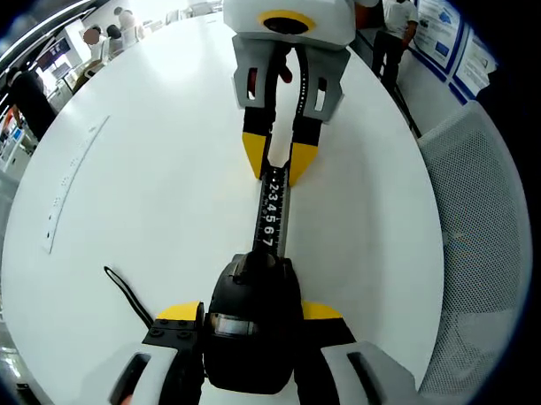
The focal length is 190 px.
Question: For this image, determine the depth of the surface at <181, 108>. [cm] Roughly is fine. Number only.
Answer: 25

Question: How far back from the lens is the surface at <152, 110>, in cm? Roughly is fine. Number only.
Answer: 26

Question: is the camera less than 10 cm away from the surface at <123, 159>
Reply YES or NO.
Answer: NO

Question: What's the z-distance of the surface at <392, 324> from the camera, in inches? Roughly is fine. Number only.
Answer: 5

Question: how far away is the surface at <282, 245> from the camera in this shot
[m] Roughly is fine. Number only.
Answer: 0.16

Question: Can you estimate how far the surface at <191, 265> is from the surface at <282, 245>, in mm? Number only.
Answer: 86

